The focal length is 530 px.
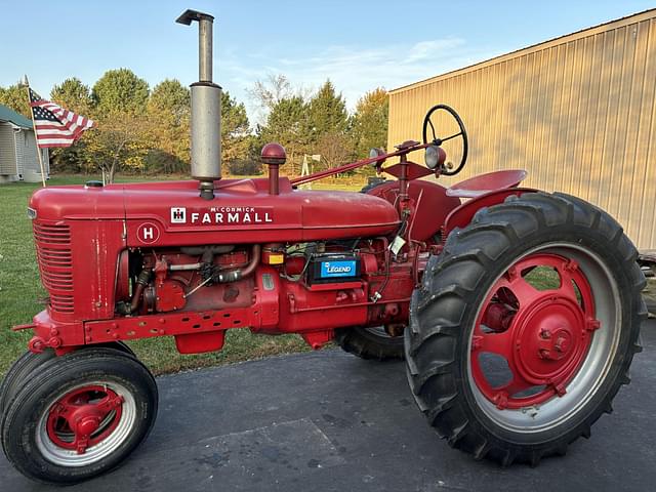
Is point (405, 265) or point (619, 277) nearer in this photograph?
point (619, 277)

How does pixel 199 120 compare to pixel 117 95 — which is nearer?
pixel 199 120

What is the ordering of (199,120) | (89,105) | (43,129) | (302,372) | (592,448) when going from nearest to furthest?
(199,120)
(592,448)
(302,372)
(43,129)
(89,105)

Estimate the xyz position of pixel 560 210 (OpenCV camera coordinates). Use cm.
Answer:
(107, -16, 245)

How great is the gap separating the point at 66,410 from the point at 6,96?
50.3 m

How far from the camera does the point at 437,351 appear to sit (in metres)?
2.30

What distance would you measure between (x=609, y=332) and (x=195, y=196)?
7.16 ft

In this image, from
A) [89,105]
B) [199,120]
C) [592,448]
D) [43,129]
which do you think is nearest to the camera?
[199,120]

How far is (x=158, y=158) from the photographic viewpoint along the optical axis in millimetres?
38312

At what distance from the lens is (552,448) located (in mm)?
2566

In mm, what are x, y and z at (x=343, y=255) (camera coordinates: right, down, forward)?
(86, 53, 2861)

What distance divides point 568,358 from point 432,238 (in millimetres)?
1291

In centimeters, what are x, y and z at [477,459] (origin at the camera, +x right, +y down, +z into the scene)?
(70, 100, 248)

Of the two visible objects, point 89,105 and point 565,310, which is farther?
point 89,105

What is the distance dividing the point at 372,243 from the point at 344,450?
44.5 inches

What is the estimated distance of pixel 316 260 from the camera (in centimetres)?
277

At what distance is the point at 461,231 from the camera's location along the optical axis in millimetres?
2469

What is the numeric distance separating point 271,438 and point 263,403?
42 cm

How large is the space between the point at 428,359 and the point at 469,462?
2.16ft

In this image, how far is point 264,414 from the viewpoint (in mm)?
3051

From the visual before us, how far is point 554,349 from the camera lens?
2.61m

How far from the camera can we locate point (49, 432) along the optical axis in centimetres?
235

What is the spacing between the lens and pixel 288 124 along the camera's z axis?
132ft
